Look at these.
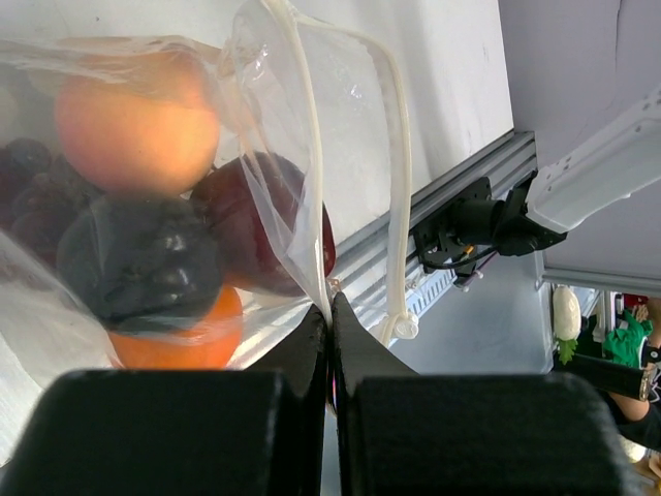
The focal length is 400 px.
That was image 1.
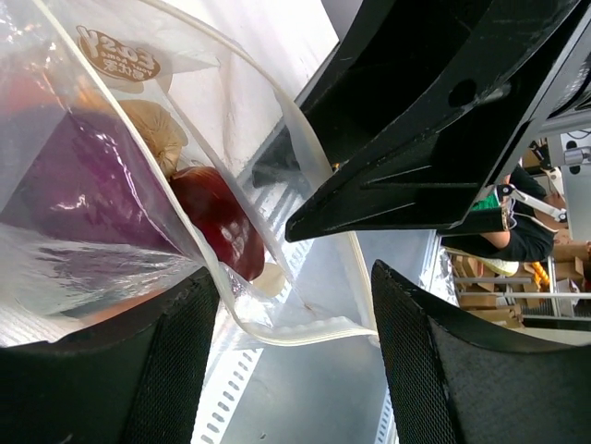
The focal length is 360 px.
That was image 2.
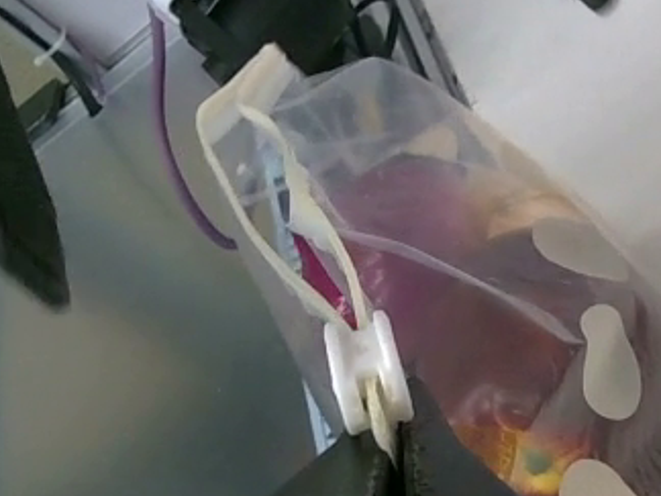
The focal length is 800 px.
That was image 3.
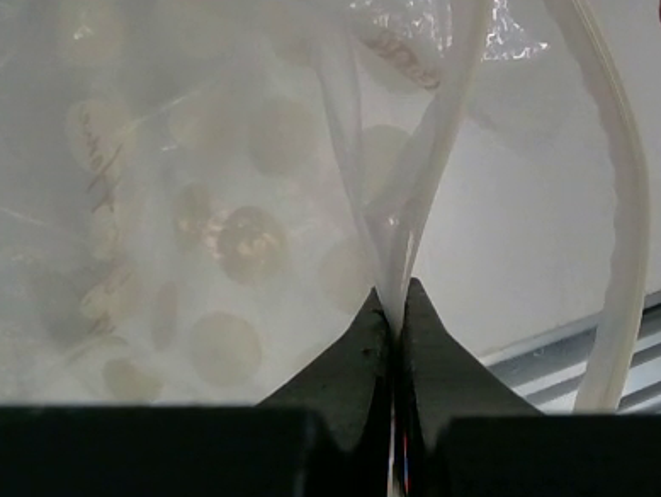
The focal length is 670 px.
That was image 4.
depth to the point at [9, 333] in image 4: 31 cm
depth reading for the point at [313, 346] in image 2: 50 cm
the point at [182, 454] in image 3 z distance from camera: 51 cm
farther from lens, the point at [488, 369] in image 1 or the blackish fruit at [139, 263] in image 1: the point at [488, 369] in image 1
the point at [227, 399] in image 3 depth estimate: 51 cm
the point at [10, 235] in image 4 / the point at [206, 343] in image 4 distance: 10 cm
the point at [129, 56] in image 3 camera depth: 81 cm
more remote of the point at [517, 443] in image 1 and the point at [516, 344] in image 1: the point at [516, 344] in image 1
